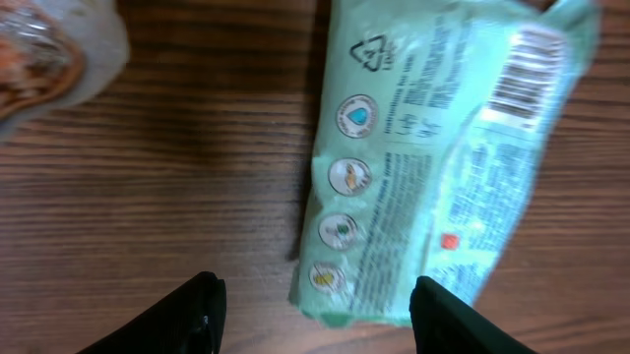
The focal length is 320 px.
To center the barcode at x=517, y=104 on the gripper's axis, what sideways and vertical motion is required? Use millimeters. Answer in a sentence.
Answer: To line the gripper up with the barcode at x=517, y=104 in its own frame, it should move 61 mm to the right and 50 mm up.
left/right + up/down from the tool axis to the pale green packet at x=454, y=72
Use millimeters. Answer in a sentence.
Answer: Relative to where the gripper currently aims, the pale green packet lies 40 mm to the right and 59 mm up.
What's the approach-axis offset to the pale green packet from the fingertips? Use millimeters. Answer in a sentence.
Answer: The pale green packet lies ahead of the gripper tips, along the gripper axis, by 23 mm.
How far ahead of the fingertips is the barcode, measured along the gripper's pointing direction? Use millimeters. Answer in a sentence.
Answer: Only counting the approach direction, the barcode is forward of the fingertip plane by 24 mm.
